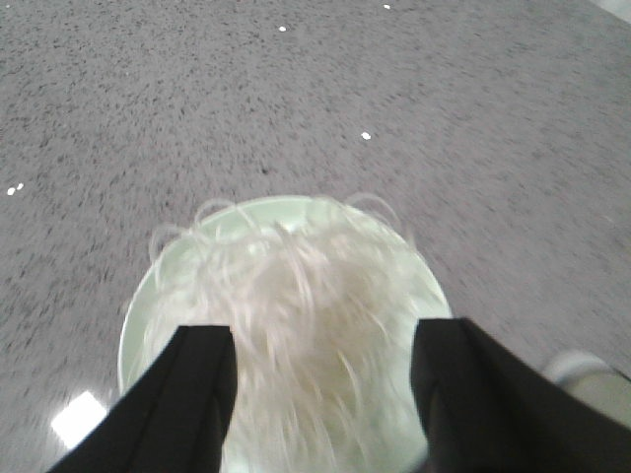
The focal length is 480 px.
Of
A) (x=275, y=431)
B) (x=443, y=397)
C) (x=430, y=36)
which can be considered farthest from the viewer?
(x=430, y=36)

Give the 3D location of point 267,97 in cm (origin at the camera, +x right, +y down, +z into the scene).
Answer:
(-3.5, -10.0, 37.9)

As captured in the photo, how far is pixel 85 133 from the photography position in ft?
1.159

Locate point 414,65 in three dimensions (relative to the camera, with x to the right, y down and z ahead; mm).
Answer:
(85, -132, 404)

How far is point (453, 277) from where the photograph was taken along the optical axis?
31.4cm

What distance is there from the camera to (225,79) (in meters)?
0.386

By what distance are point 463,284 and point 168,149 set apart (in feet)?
0.738

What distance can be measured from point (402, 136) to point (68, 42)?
278 mm

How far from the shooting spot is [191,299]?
292 millimetres

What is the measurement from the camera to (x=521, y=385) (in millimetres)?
84

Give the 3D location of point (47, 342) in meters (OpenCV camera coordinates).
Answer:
(-0.152, 0.067, 0.282)

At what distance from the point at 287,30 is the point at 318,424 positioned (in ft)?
1.051

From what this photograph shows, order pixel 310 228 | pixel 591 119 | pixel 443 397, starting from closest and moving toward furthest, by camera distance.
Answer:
pixel 443 397
pixel 310 228
pixel 591 119

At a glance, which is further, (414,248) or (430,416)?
(414,248)

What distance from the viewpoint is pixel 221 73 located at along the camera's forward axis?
1.275 feet

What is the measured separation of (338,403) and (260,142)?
0.197 metres

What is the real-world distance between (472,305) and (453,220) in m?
0.061

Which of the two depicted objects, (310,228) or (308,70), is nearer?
(310,228)

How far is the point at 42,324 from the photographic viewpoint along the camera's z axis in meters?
0.286

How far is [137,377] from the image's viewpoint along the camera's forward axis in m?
0.257

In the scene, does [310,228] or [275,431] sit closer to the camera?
[275,431]

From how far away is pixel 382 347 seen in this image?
0.270 m

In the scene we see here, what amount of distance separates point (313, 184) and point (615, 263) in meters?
0.209
